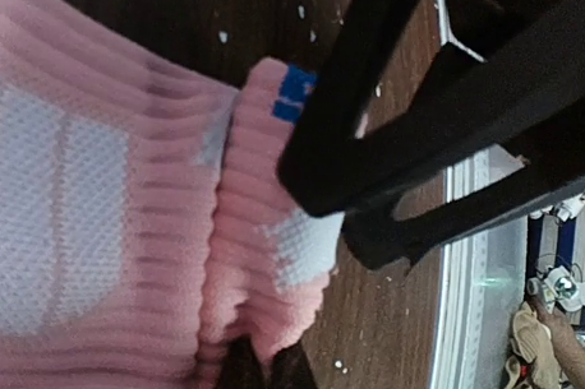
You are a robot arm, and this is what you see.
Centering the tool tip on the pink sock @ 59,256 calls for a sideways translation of 0.037 metres to the left.
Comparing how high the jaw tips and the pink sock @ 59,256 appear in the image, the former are lower.
